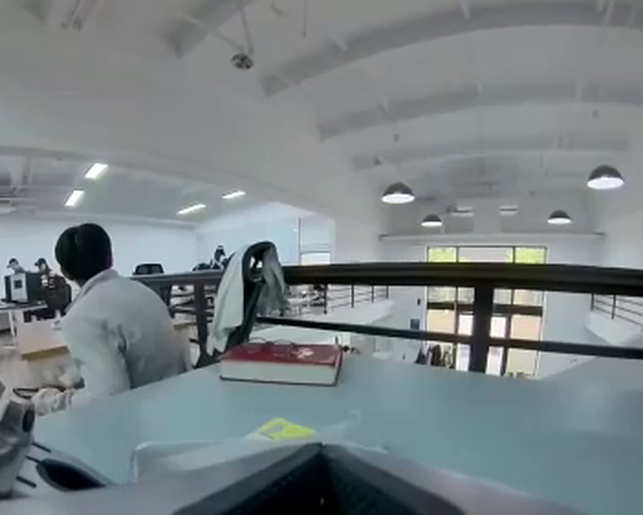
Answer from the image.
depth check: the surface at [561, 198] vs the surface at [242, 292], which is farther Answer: surface at [561, 198]
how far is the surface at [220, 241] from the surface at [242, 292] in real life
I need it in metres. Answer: 5.69
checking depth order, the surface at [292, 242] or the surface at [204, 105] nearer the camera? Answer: surface at [204, 105]
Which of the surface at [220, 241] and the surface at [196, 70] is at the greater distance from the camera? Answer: surface at [220, 241]
